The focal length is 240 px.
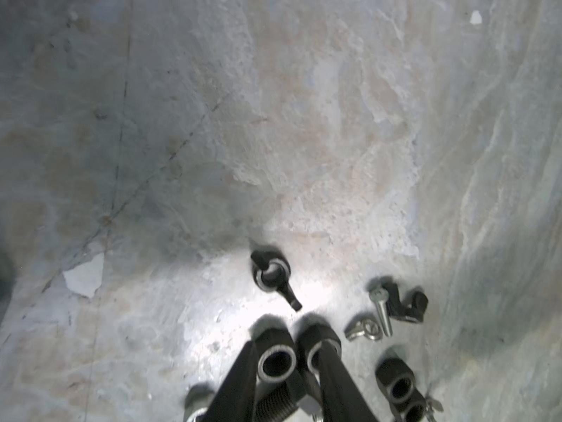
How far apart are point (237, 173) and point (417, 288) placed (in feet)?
0.477

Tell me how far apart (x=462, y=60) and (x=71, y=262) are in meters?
0.232

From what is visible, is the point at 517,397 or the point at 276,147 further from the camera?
the point at 517,397

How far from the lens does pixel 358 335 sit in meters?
0.158

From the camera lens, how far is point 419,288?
0.165 meters

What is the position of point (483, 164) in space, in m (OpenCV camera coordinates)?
(0.138, -0.030, 0.155)

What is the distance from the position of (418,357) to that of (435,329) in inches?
0.98

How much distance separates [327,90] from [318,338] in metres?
0.131

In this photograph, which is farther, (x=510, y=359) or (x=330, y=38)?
(x=510, y=359)

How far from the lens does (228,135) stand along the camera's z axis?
0.381 feet

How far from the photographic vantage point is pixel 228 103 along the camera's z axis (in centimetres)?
11.4

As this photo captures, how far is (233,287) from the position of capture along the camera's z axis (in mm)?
133

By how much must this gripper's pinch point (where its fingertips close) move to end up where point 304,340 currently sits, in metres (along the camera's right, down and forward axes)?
(0.011, 0.023, 0.049)

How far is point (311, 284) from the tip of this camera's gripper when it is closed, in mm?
52

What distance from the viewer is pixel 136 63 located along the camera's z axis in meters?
0.102

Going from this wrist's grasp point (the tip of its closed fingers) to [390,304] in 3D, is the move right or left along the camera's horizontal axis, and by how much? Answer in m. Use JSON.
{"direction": "right", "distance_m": 0.070}

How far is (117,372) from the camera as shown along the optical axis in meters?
0.128

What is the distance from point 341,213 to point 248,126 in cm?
6.9

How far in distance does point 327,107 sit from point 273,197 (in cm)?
5.3

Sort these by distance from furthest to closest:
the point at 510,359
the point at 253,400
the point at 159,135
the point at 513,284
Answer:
the point at 510,359 > the point at 513,284 > the point at 159,135 > the point at 253,400

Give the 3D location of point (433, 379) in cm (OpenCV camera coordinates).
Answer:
(12.8, 13.1, 19.0)

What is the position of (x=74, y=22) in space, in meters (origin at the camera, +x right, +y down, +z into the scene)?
(-0.080, -0.069, 0.096)

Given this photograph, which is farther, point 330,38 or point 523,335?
point 523,335

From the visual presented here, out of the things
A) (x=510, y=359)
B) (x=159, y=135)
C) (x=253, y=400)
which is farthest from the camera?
(x=510, y=359)

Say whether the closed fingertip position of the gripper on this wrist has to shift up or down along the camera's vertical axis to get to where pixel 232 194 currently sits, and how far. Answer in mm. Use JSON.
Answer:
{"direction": "up", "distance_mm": 59}

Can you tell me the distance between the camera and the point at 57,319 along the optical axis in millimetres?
116

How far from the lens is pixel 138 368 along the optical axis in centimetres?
13.0
